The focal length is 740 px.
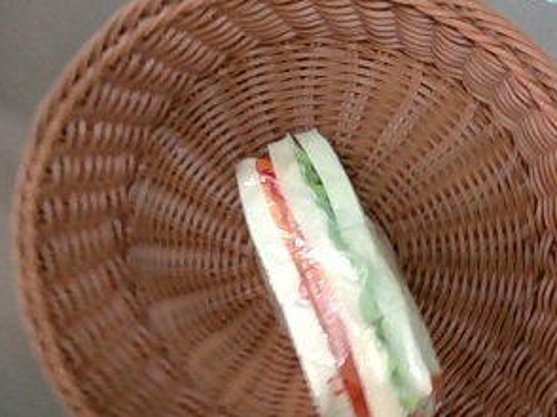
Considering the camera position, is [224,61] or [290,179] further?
[224,61]

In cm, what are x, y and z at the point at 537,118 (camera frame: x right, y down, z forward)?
(11.6, -4.0, 31.5)

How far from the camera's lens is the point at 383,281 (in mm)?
301

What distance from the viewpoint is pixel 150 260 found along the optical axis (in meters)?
0.410

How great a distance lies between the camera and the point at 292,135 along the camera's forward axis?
37.7 cm

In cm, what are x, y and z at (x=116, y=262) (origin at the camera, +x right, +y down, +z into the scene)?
(-8.4, 2.8, 41.4)

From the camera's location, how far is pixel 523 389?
354 mm

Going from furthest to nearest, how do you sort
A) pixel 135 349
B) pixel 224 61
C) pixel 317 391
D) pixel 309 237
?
pixel 135 349, pixel 224 61, pixel 309 237, pixel 317 391

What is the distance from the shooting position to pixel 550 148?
0.321 metres

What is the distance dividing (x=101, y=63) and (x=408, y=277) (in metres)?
0.178

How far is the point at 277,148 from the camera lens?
13.87 inches

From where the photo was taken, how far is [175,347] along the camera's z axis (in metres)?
0.418

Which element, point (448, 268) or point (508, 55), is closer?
point (508, 55)

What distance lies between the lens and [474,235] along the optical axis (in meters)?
0.363

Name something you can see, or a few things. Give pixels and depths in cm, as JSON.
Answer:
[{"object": "sandwich", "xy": [338, 290], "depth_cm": 30.2}, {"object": "reddish-brown wicker basket", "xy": [133, 101], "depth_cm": 37.4}]

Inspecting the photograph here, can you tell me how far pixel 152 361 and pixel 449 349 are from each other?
0.161 m

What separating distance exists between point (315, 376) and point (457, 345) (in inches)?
4.58

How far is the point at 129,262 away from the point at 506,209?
0.666ft
